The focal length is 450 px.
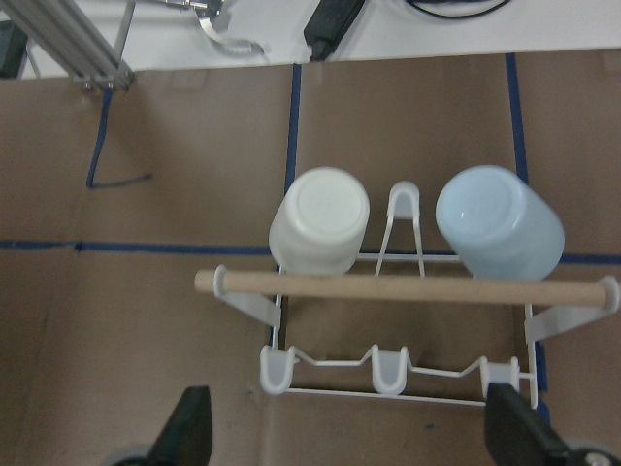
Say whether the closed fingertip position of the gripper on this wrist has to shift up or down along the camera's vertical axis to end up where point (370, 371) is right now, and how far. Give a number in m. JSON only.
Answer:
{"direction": "down", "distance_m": 0.069}

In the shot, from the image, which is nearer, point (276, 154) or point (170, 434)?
point (170, 434)

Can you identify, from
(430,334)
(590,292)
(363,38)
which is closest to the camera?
(590,292)

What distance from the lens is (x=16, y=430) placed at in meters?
0.45

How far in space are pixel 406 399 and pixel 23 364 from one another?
39.2 cm

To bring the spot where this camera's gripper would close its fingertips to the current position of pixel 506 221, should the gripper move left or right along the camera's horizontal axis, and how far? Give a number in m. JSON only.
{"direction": "right", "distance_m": 0.108}

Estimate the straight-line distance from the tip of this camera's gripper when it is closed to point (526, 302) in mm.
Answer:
140

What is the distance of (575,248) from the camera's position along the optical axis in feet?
1.36

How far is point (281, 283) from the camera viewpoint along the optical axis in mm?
267

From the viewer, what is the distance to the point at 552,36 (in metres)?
0.58

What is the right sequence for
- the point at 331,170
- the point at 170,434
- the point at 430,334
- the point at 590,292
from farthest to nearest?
the point at 430,334
the point at 331,170
the point at 590,292
the point at 170,434

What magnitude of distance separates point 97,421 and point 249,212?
0.837ft

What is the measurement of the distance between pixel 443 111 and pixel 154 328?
37.8cm

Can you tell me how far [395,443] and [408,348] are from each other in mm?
82

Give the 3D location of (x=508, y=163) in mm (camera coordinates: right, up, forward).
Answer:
(197, 70, 452)

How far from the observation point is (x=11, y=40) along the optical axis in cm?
70.2

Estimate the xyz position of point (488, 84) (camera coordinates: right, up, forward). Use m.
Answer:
(0.189, 0.159, 0.483)

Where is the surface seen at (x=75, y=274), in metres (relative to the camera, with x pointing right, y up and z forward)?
(-0.260, -0.045, 0.495)

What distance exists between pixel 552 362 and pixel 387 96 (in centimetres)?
31.1

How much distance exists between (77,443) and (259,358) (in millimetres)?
197

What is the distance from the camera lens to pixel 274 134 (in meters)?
0.51

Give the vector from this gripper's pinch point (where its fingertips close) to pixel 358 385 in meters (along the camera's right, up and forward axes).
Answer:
(0.030, -0.081, 0.250)

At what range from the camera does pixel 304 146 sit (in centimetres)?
49.7

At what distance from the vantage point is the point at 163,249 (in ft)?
1.60

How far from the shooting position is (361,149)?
1.589 ft

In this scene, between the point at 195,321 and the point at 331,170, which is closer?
the point at 331,170

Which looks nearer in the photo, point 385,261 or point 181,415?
point 181,415
